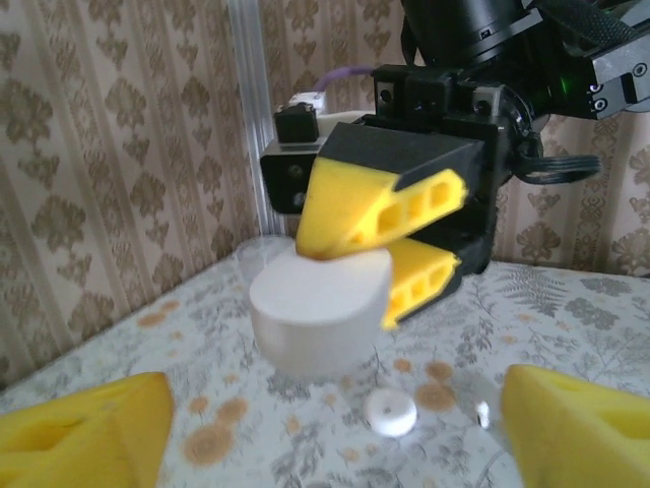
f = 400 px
1. The spot at (x=542, y=94) and the spot at (x=542, y=425): distance (inches)?
8.3 in
2. whats closer to the camera the spot at (x=228, y=155) or the spot at (x=542, y=425)
the spot at (x=542, y=425)
3. For this image, determine the depth of the spot at (x=38, y=154). Answer in inches.
18.5 in
4. dist the spot at (x=287, y=377) to the spot at (x=228, y=155) (inches)?
19.4 in
